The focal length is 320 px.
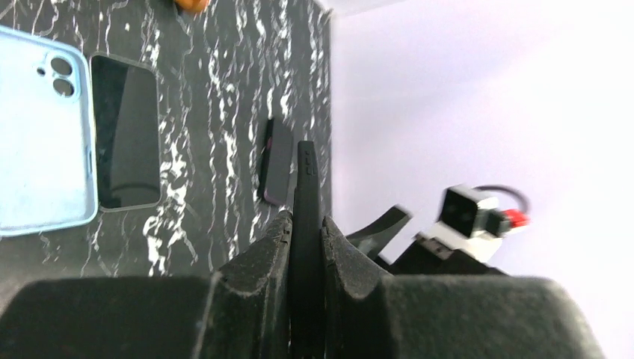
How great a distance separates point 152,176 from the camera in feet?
1.140

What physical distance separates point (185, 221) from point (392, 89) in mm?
621

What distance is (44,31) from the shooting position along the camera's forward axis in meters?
0.261

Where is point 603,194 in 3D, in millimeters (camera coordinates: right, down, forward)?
(568, 22, 619)

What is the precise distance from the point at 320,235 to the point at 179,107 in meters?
0.330

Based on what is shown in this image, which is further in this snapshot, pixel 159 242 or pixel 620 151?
pixel 620 151

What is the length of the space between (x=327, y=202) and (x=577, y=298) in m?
0.551

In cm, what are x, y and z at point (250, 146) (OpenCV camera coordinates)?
(-9.7, -5.8, 51.5)

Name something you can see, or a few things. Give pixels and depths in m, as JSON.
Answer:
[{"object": "light blue phone case", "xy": [40, 134], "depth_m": 0.255}, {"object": "bare dark phone", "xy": [125, 134], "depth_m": 0.318}]

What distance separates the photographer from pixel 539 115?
0.678 meters

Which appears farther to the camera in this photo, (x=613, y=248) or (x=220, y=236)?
(x=613, y=248)

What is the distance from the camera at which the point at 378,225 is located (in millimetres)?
324

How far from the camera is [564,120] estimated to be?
25.85 inches

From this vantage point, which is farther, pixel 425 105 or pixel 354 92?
pixel 354 92

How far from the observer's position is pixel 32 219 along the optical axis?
0.248m

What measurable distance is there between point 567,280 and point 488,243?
51.0cm

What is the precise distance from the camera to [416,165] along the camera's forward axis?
0.786 metres

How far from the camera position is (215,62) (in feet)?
1.463
